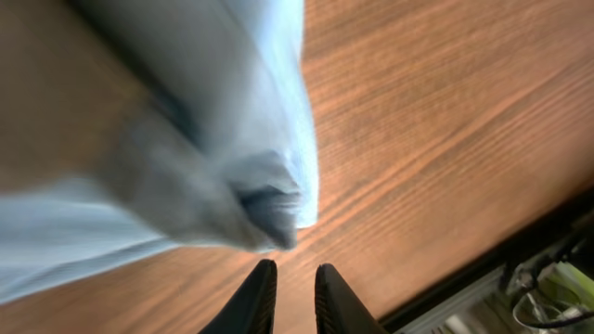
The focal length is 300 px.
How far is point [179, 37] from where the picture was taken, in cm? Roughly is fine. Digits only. 9
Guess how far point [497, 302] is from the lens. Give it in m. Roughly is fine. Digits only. 0.34
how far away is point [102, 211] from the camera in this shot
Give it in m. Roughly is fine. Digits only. 0.12
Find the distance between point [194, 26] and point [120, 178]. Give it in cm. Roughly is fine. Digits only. 6
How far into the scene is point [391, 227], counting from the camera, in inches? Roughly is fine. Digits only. 8
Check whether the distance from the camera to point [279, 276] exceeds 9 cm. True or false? True
